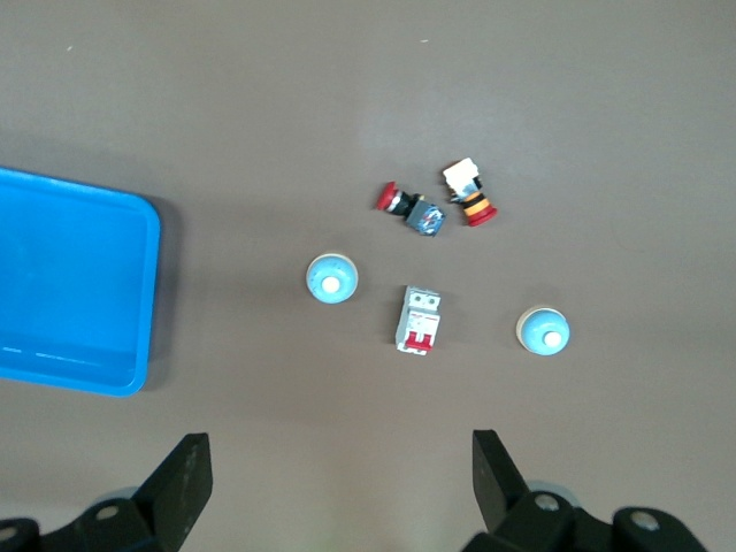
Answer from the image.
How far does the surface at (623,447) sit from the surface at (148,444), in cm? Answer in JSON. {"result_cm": 67.8}
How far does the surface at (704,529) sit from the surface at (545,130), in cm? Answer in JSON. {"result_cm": 64.4}
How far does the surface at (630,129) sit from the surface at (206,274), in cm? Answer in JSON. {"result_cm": 55.4}
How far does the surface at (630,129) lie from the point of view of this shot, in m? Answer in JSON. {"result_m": 0.533}
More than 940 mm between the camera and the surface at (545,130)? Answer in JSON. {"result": false}
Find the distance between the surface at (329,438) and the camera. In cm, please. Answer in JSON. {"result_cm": 62.6}
